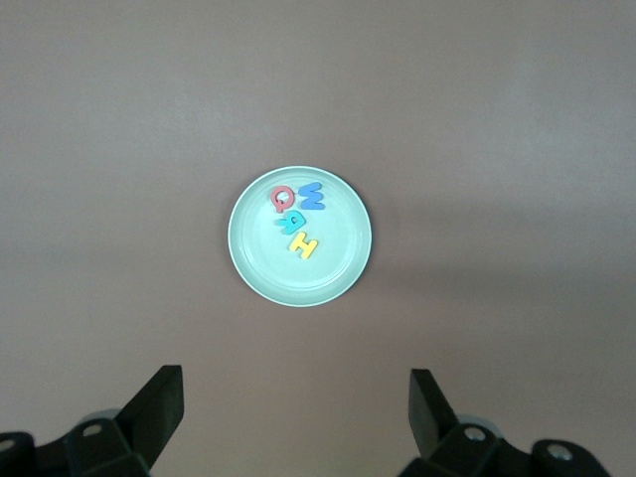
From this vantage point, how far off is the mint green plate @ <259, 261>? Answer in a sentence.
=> Along the camera's viewing axis, the mint green plate @ <259, 261> is 56.5 cm out.
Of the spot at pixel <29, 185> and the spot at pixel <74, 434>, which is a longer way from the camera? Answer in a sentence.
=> Of the spot at pixel <29, 185> and the spot at pixel <74, 434>, the camera is farther from the spot at pixel <29, 185>.
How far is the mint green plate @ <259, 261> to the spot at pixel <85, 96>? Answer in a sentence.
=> The Euclidean distance from the mint green plate @ <259, 261> to the spot at pixel <85, 96> measures 33.3 cm.
